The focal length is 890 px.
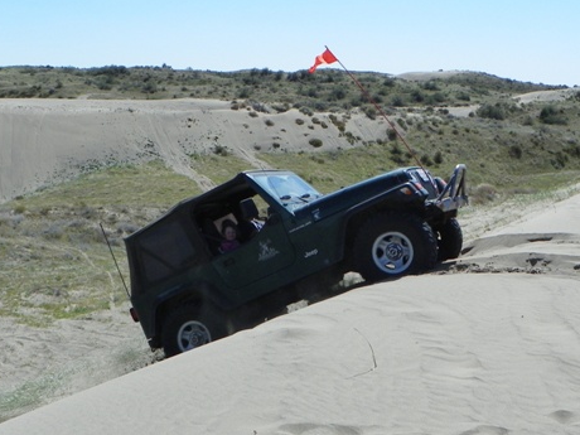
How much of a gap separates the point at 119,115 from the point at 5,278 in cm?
2692

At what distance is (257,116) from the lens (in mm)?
47629

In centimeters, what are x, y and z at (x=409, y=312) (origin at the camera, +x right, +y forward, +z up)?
(107, 798, -85)

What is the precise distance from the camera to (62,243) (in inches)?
951

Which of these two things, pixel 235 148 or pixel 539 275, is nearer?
pixel 539 275

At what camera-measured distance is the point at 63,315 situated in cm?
1648

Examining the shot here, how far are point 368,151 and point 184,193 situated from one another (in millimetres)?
13575

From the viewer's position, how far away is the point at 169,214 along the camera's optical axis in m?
10.3

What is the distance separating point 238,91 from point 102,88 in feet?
38.0

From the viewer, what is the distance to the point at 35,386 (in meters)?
11.4

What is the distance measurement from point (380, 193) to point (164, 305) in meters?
2.87

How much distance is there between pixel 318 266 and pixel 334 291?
727 millimetres

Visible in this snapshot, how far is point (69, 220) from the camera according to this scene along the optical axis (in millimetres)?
26725

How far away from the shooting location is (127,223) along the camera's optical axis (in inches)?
1063

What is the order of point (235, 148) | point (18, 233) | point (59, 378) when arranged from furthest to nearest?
point (235, 148) > point (18, 233) > point (59, 378)

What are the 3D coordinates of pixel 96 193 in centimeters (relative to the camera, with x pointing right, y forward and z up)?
(-710, 3299, 88)

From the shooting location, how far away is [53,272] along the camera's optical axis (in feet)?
67.0

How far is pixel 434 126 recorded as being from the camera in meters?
49.0

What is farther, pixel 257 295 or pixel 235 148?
pixel 235 148

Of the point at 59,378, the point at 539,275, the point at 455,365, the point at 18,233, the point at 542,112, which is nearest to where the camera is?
the point at 455,365

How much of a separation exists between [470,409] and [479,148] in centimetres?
4133

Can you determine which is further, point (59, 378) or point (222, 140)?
point (222, 140)

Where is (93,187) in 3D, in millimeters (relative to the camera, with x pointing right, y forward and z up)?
(-7501, 34410, 1161)
